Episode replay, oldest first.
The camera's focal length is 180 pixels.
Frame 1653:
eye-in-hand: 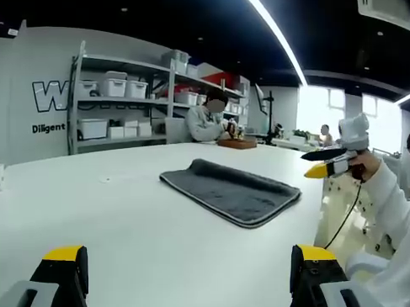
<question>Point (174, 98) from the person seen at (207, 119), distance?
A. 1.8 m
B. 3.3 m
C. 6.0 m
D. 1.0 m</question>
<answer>A</answer>
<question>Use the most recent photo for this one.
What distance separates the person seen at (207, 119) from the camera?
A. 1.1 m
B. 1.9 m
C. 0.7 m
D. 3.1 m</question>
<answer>B</answer>
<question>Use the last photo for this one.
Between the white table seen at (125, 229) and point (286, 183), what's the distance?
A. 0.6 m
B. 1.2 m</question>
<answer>A</answer>
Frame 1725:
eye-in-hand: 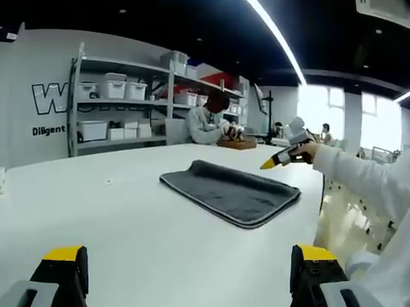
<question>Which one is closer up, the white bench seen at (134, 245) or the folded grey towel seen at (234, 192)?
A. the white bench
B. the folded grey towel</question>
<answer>A</answer>
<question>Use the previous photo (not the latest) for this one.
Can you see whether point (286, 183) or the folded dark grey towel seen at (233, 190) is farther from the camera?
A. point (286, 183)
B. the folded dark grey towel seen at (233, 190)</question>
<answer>A</answer>
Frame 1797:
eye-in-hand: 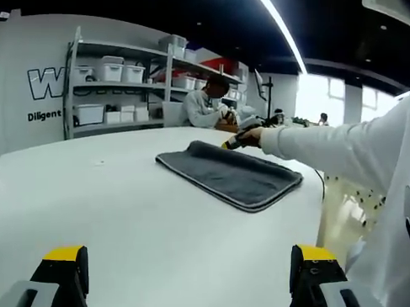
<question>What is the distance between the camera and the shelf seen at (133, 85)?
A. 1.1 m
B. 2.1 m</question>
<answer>B</answer>
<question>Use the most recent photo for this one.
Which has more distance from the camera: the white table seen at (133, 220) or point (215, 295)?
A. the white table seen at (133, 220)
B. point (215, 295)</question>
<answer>A</answer>
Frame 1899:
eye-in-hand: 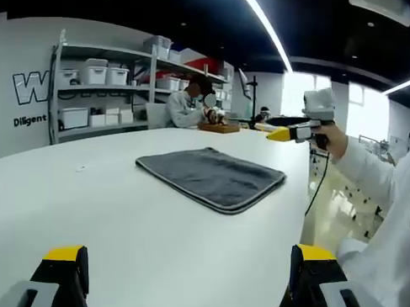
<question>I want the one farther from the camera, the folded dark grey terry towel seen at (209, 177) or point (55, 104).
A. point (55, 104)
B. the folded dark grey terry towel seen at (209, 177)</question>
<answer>A</answer>
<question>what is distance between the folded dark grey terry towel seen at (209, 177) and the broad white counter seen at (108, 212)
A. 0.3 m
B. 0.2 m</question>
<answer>A</answer>
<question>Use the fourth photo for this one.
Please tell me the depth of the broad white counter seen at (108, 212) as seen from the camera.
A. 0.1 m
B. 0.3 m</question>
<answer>B</answer>
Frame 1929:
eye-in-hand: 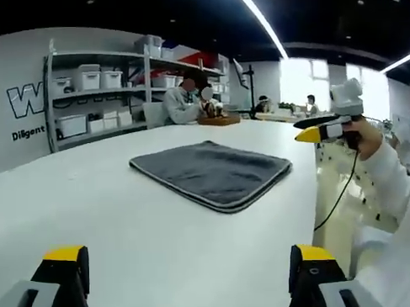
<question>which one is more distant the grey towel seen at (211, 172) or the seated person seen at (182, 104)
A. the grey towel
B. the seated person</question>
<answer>B</answer>
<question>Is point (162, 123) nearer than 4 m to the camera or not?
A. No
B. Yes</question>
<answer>B</answer>
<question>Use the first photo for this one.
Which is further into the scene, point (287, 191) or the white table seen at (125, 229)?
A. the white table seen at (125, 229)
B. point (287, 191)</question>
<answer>B</answer>
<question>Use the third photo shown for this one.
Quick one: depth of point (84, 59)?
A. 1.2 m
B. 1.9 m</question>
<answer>B</answer>
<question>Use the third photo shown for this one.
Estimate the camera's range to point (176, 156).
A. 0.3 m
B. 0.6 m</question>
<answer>B</answer>
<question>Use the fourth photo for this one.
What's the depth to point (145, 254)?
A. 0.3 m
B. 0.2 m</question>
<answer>B</answer>
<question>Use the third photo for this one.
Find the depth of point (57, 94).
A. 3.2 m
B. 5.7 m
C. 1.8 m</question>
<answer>C</answer>
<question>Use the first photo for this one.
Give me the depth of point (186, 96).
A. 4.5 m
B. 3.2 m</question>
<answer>B</answer>
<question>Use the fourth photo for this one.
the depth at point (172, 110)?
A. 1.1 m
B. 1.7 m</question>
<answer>B</answer>
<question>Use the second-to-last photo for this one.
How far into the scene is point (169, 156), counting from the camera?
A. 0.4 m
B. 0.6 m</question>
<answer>B</answer>
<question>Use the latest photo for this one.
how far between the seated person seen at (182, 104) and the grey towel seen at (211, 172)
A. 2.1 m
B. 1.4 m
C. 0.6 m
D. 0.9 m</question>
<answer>B</answer>
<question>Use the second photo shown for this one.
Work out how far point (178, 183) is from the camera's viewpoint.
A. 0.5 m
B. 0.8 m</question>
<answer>A</answer>
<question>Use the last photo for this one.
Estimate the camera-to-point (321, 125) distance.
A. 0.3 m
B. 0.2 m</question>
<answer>A</answer>
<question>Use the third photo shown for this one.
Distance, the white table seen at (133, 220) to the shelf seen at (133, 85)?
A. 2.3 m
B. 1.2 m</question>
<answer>A</answer>
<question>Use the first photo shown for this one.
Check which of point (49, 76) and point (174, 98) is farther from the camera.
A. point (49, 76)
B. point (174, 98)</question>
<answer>B</answer>
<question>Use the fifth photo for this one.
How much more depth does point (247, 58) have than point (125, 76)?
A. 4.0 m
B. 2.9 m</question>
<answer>B</answer>
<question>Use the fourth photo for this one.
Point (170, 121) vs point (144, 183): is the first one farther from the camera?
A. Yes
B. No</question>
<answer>A</answer>
